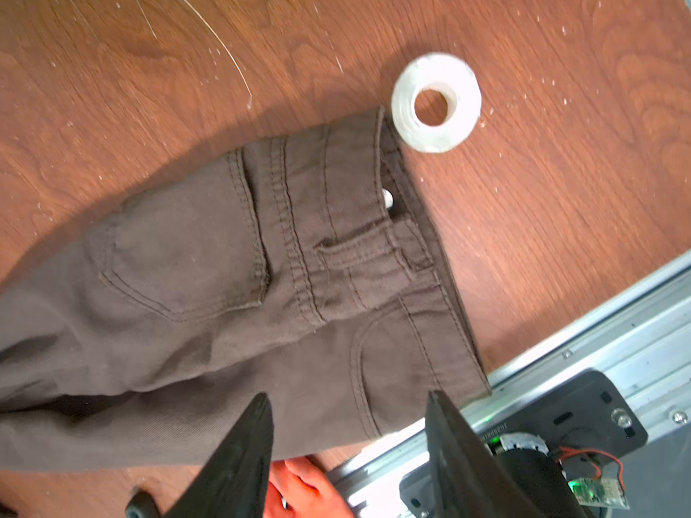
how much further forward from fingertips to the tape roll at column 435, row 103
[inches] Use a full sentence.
Along the gripper's pointing direction, the tape roll at column 435, row 103 lies ahead of the fingertips by 6.6in.
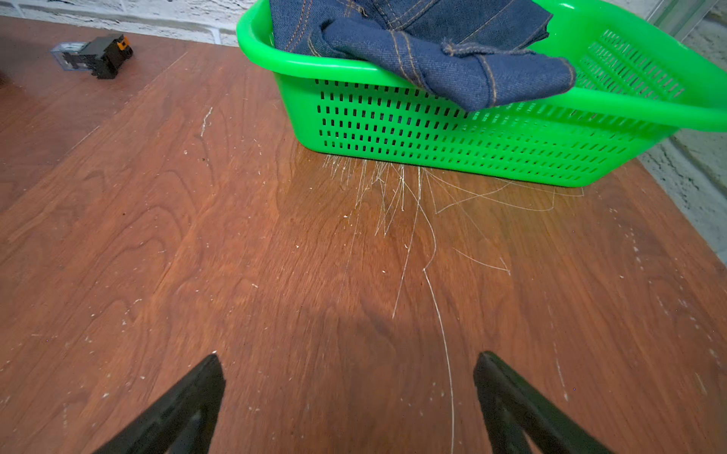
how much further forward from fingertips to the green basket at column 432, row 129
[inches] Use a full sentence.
Along the gripper's pointing direction, the green basket at column 432, row 129 lies ahead of the fingertips by 6.1in.
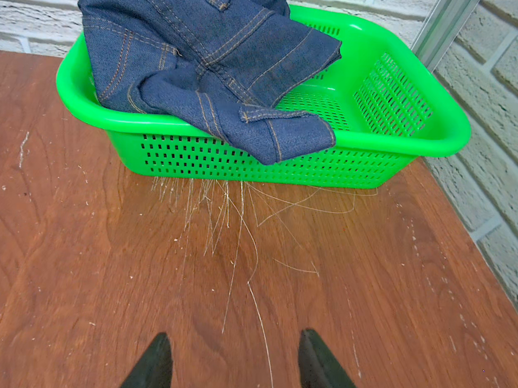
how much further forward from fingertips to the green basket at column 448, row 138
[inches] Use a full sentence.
Along the gripper's pointing direction, the green basket at column 448, row 138 lies ahead of the fingertips by 6.9in.
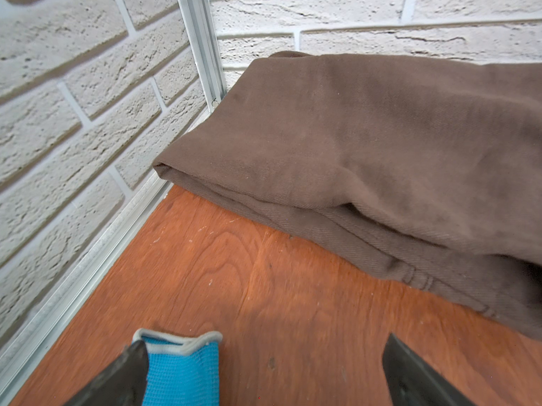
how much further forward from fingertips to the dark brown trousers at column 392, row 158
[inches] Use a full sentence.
Along the gripper's pointing direction, the dark brown trousers at column 392, row 158 lies ahead of the fingertips by 5.2in.
